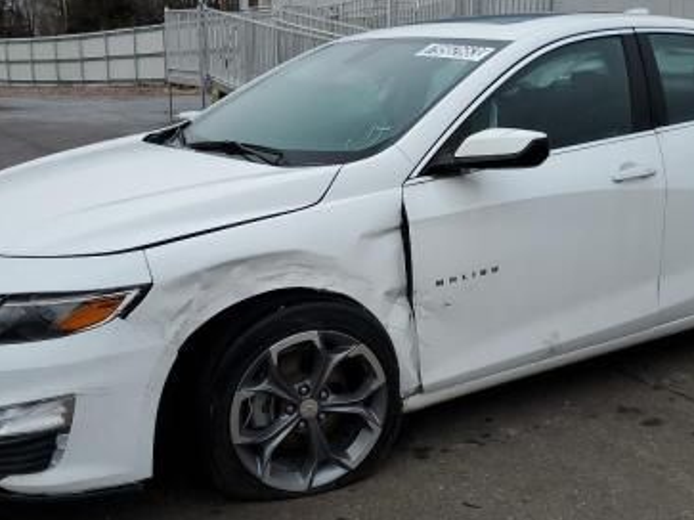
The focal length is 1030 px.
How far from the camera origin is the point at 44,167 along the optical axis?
4.09 meters

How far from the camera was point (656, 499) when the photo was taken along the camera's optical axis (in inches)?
135

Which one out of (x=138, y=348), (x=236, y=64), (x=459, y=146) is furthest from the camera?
(x=236, y=64)

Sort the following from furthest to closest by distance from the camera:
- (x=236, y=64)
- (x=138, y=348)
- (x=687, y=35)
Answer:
(x=236, y=64) > (x=687, y=35) > (x=138, y=348)

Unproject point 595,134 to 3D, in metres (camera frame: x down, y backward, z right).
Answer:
(-0.50, -4.06, 0.99)

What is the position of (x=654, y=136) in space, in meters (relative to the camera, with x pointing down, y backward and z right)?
(-0.51, -4.18, 1.27)

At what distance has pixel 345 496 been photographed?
3.50 metres

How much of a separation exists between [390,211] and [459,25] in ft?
4.24

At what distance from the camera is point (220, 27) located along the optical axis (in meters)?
14.1

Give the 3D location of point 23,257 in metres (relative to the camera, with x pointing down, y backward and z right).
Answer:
(-0.01, -3.05, -0.95)

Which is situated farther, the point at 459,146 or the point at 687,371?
the point at 687,371

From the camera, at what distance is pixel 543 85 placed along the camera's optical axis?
156 inches

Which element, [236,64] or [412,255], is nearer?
[412,255]

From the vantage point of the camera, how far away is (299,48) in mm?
12070

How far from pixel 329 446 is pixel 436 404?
55 cm

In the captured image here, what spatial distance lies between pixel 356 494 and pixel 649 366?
1.87m

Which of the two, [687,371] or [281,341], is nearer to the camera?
[281,341]

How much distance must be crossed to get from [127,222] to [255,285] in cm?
44

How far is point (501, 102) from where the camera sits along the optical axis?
3.83m

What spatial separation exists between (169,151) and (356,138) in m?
0.80

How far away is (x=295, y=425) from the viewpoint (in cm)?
341

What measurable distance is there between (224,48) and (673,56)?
10.4 metres

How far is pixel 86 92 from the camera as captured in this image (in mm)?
31510
